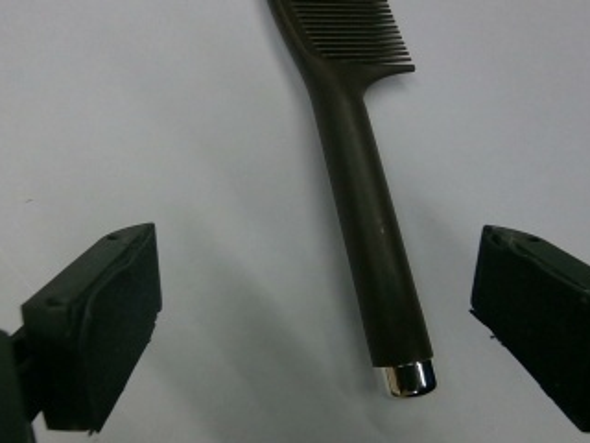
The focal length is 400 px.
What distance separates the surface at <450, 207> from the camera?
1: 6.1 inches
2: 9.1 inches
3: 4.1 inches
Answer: 1
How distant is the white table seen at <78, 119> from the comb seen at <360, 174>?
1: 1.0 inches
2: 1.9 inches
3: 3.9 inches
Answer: 3
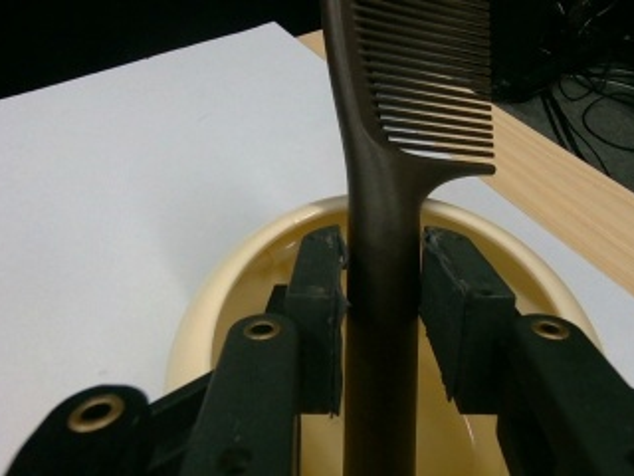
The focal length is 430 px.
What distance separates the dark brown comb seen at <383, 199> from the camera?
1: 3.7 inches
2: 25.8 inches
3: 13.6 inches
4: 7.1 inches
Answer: 1
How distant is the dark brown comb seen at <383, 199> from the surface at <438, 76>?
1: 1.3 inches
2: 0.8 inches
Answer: 1
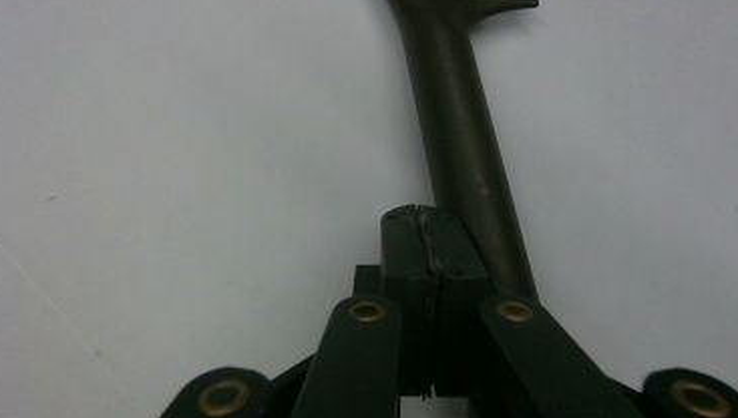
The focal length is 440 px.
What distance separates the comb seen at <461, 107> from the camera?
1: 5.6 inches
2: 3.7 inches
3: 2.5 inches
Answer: 2
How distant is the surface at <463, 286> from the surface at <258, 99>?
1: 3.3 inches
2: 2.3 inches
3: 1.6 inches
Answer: 1
